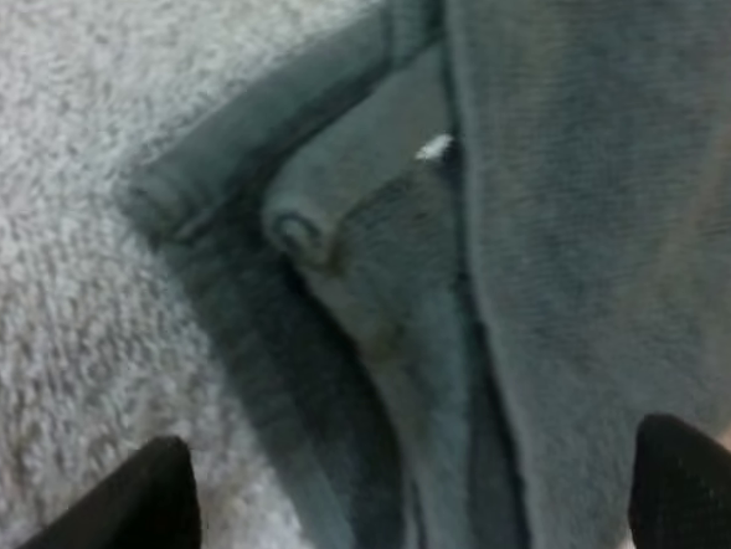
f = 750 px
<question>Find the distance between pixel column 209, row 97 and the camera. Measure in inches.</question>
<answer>4.9</answer>
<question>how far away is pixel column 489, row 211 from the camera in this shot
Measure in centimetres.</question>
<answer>12.9</answer>
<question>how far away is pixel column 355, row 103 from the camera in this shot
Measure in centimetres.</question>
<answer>14.6</answer>
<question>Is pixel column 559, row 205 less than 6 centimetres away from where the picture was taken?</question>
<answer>No</answer>
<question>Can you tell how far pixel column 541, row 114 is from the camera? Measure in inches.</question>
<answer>5.4</answer>
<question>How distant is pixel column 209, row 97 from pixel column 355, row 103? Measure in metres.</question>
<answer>0.032</answer>
